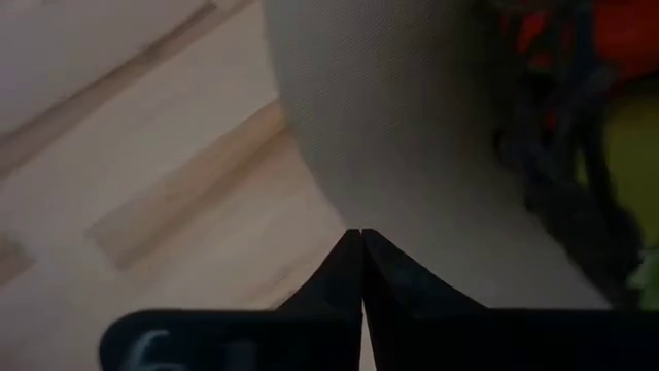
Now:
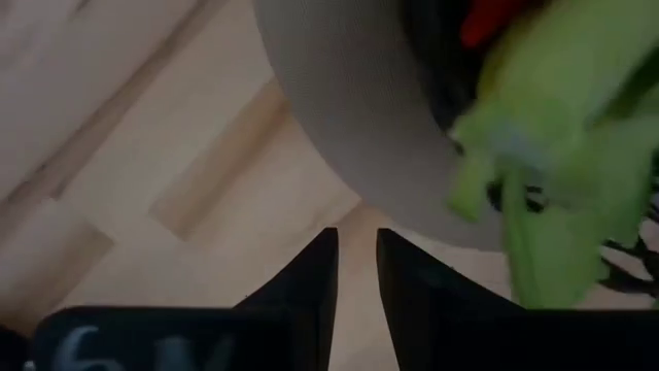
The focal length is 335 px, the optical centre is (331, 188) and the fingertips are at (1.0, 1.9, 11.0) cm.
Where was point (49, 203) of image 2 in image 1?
out of view
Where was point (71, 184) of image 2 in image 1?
[4, 183]
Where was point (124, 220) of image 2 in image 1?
[54, 237]
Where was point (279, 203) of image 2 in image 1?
[243, 249]
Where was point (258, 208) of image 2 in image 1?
[218, 251]
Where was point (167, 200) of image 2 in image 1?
[111, 225]
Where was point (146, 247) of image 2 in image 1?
[73, 274]
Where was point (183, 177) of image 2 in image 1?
[138, 201]
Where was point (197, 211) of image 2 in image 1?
[144, 243]
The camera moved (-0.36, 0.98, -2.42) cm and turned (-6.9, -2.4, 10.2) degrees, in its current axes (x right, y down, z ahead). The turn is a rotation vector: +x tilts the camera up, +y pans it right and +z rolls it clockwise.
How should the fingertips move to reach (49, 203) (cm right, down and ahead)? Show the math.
Same point in image 1: out of view, so can't triangulate
Depth by eye ~ 19.7 cm
Right of the camera ~ -16.8 cm
Down from the camera ~ 0.9 cm
From the fingertips = (right, down, depth) - fingertips = (-16.8, 0.9, 19.7) - (1.0, 1.9, 11.0) = (-17.8, -1.0, 8.7) cm
Is that point where the fingertips would close? no
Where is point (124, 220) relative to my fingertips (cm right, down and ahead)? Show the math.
Same point in image 1: (54, 237)
Lens distortion: small
Without the rotation = (54, 237) rotated by (6.9, 2.4, -10.2) degrees = (90, 240)
Parallax in x = 90 - 124 = -34 px
Pixels from centre = 90 - 331 = -241 px
Depth = (focal length * move right - pixels from centre * move ahead) / parallax = (335 * (-0.36) - (-241) * (-2.42)) / (-34) = (-120.6 - 583.22) / (-34) = -703.82 / (-34) = 20.7 cm
Right of the camera ~ -13.0 cm
Down from the camera ~ 2.0 cm
From the fingertips = (right, down, depth) - fingertips = (-13.0, 2.0, 20.7) - (1.0, 1.9, 11.0) = (-14.0, 0.1, 9.7) cm
Is that point where the fingertips would close? no
